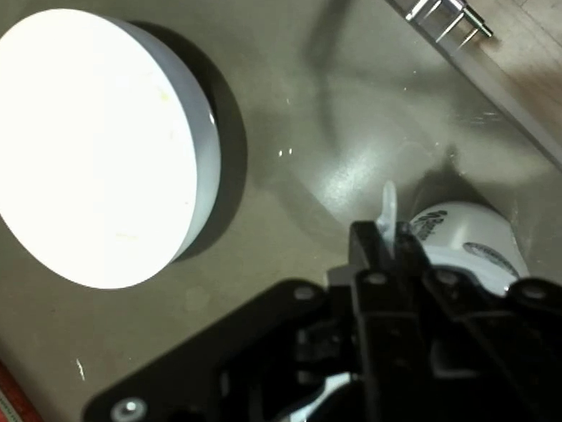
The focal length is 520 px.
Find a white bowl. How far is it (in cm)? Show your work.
Position in the image: (98, 145)
Edges: (4, 34), (182, 251)
Size in pixels = √((182 - 4)² + (251 - 34)²) = 281 px
Real size ≈ 16.4 cm
Distance from the camera = focal length · real size / size in pixels = 520 · 16.4 / 281 = 30.3 cm
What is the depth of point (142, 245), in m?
0.314
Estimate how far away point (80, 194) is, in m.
0.326
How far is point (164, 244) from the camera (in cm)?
30.5
